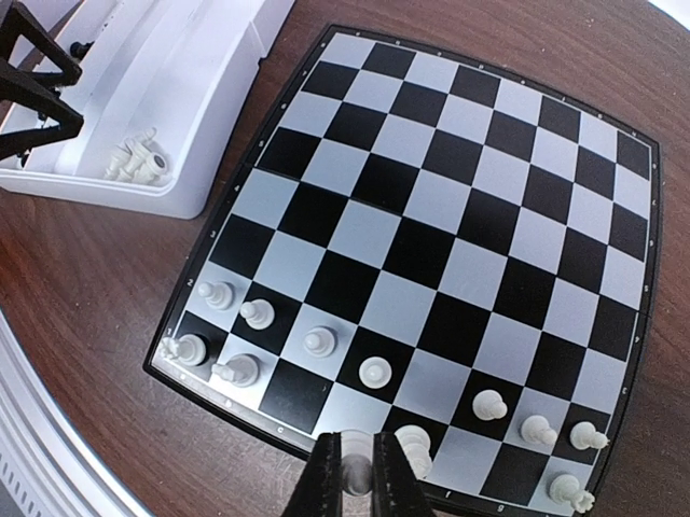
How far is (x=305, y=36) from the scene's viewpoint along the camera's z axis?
0.877 ft

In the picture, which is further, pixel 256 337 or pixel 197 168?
pixel 197 168

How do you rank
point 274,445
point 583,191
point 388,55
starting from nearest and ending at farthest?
point 274,445 → point 583,191 → point 388,55

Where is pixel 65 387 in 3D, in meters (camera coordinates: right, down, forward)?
(-0.213, 0.098, 0.203)

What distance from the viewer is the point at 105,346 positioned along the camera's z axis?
8.24 inches

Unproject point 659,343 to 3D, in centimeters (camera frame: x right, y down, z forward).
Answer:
(20.8, 5.9, 18.0)

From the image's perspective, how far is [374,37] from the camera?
9.46 inches

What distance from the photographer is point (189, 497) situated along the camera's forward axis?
0.179 m

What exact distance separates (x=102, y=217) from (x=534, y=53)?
0.372m

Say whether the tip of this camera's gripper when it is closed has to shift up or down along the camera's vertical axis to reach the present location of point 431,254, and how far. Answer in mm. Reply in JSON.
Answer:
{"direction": "up", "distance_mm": 55}

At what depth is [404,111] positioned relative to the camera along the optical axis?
21.9cm

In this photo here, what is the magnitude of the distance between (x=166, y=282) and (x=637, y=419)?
321 millimetres

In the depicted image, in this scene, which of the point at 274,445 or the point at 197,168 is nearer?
the point at 274,445

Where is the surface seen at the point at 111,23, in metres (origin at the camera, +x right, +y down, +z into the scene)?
(-0.245, -0.238, 0.266)

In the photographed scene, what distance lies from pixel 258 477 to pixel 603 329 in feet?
0.712

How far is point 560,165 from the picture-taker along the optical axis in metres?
0.201

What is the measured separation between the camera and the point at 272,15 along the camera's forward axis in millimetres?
251

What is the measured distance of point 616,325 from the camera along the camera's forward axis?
17.2cm

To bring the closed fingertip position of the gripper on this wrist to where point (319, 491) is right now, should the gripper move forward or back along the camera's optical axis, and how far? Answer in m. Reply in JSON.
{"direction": "back", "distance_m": 0.028}

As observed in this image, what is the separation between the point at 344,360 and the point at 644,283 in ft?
0.622

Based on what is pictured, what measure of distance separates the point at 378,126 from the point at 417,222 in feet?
0.221

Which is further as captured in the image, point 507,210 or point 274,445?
point 507,210

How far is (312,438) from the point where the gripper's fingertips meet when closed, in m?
0.091

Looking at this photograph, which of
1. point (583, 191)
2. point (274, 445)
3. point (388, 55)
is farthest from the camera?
point (388, 55)

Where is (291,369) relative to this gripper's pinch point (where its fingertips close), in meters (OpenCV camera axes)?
(-0.032, 0.005, 0.090)

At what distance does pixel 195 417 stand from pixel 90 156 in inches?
7.97

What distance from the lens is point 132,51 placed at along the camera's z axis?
28.4 cm
